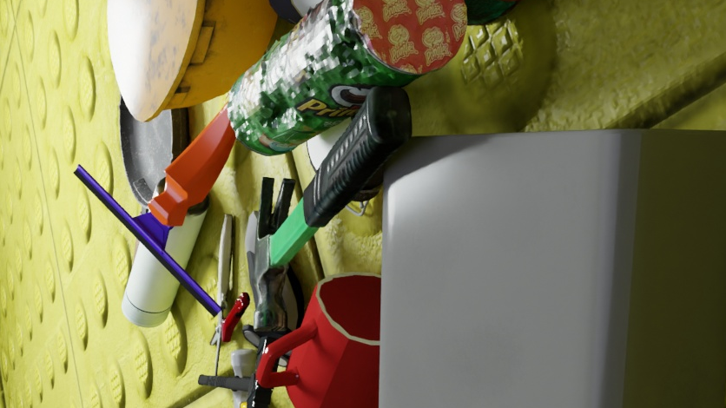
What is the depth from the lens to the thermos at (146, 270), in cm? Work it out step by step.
Edge pixels: (194, 206), (151, 327)
Real size across the view ~ 16.2 cm
Size in the image = sqrt((194 - 151)**2 + (327 - 206)**2) = 128 px
Focal length ~ 800 px
Depth = focal length * real size / size in the image = 800 * 16.2 / 128 = 101.2 cm
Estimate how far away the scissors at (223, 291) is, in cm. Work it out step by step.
Edge pixels: (230, 214), (218, 374)
Real size across the view ~ 17.8 cm
Size in the image = sqrt((230 - 218)**2 + (374 - 214)**2) = 160 px
Depth = focal length * real size / size in the image = 800 * 17.8 / 160 = 89.0 cm
